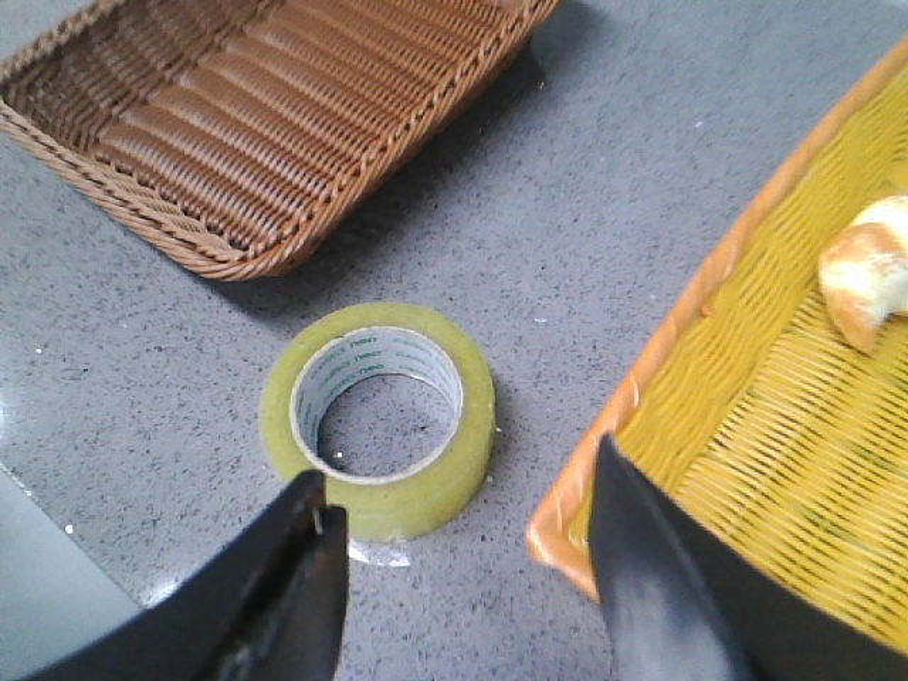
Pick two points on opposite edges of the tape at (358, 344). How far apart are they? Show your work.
True size ≈ 11.5 cm
Edge pixels: (295, 337), (474, 490)
Apparent size = √((474 − 295)² + (490 − 337)²) = 235 px
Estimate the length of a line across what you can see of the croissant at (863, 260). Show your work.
True size ≈ 7.5 cm
Edge pixels: (863, 210), (863, 351)
Apparent size = 351 − 210 = 141 px
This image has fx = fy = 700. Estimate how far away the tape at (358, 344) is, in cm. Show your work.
Distance = focal length × true size ÷ apparent size = 700 × 11.5 ÷ 235 = 34.3 cm
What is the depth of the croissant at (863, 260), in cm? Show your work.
Distance = focal length × true size ÷ apparent size = 700 × 7.5 ÷ 141 = 37.2 cm
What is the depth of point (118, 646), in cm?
6.7
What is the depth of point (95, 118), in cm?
46.7
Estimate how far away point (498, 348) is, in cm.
39.5
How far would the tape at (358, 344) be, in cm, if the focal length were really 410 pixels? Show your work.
Distance = focal length × true size ÷ apparent size = 410 × 11.5 ÷ 235 = 20.1 cm
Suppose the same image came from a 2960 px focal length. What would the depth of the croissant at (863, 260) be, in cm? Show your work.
Distance = focal length × true size ÷ apparent size = 2960 × 7.5 ÷ 141 = 157.4 cm
